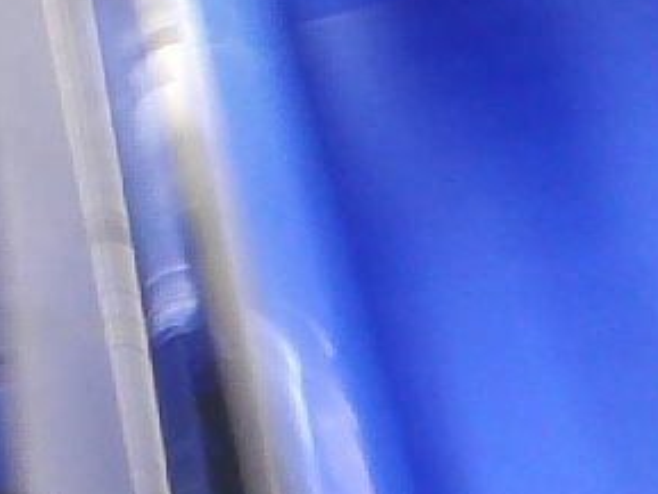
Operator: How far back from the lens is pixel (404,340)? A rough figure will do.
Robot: About 36 cm
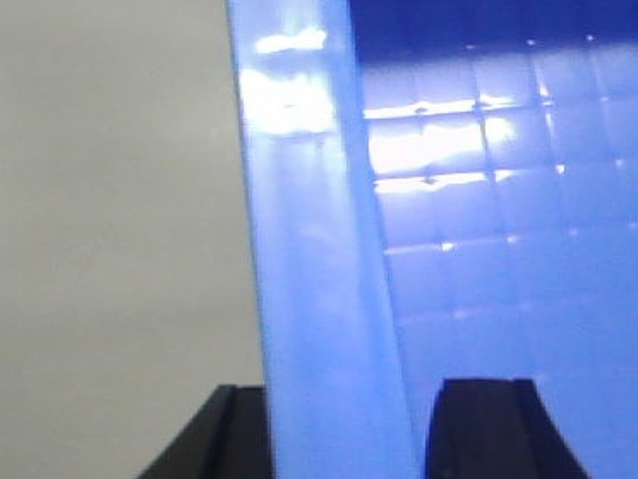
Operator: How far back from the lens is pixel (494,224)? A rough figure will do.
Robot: About 27 cm
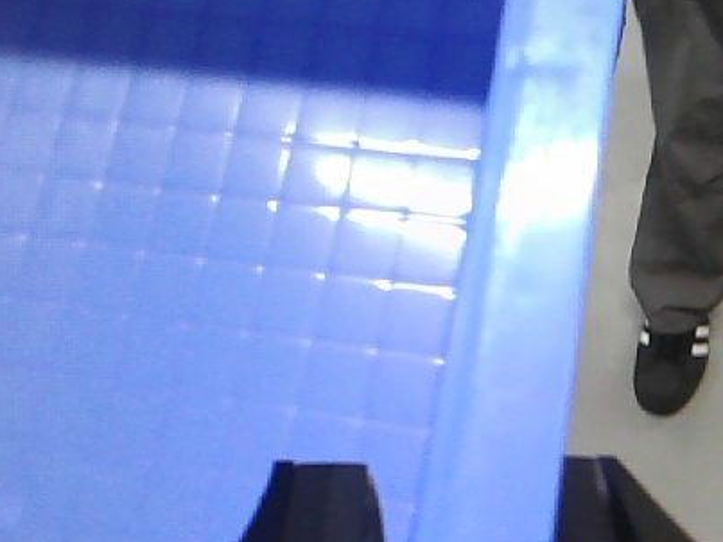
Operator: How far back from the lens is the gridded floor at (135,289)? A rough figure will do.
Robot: About 29 cm
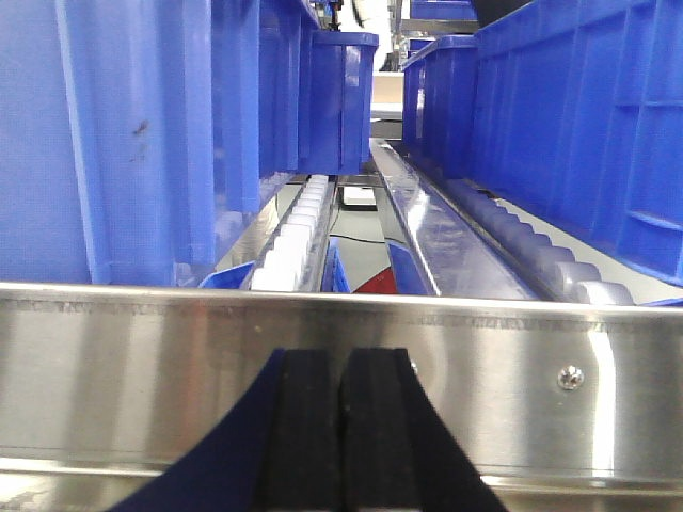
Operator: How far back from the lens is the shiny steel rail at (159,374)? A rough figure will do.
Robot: About 19 cm
